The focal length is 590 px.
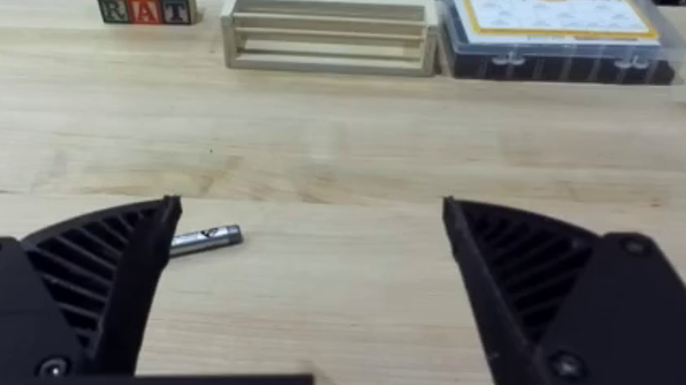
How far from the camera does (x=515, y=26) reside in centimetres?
51.6

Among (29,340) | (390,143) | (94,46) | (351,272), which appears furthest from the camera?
(94,46)

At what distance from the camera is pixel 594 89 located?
515 mm

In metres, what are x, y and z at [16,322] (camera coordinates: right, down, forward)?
(-0.066, 0.027, 0.118)

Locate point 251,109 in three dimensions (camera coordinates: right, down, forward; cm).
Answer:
(-7.5, -6.8, 47.5)

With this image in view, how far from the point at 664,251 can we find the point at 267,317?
9.86 inches

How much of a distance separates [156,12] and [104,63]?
0.082 metres

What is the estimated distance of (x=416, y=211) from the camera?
400 mm

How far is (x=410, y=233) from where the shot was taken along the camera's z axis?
38.6cm

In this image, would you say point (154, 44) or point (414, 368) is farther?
point (154, 44)

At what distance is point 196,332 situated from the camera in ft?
1.073

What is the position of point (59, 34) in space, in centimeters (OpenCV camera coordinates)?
(-27.5, -15.3, 54.9)

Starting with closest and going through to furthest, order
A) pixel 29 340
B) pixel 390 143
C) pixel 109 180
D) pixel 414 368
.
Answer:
pixel 29 340, pixel 414 368, pixel 109 180, pixel 390 143

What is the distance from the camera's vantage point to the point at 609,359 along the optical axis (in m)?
0.115

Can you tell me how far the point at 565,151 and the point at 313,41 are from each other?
0.229m

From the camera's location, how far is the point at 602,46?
50.0 cm

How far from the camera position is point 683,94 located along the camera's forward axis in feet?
1.694

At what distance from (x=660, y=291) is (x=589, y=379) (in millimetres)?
33

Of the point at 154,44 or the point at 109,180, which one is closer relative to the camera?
the point at 109,180

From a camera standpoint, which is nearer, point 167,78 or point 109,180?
point 109,180

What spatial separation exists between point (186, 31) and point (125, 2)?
6.5 cm

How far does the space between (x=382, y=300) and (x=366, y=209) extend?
0.072 meters

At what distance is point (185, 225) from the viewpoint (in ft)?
1.255
